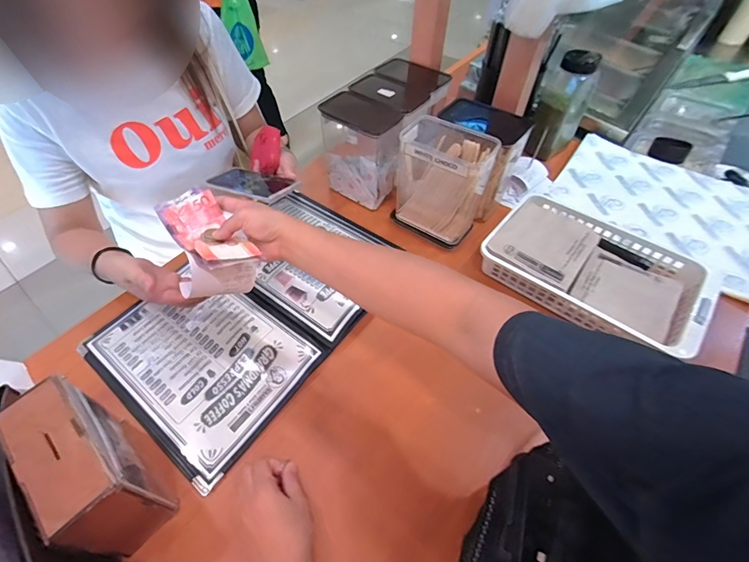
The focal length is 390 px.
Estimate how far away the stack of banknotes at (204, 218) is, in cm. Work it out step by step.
Endpoints: (156, 209), (260, 260)
True size ~ 14.2 cm
Apparent size = sqrt((260 - 156)**2 + (260 - 209)**2) = 116 px
Depth = focal length * true size / apparent size = 390 * 14.2 / 116 = 47.7 cm
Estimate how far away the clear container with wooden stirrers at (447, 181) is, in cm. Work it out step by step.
Endpoints: (457, 125), (417, 233)
True size ~ 20.2 cm
Apparent size = sqrt((457 - 417)**2 + (233 - 125)**2) = 115 px
Depth = focal length * true size / apparent size = 390 * 20.2 / 115 = 68.5 cm
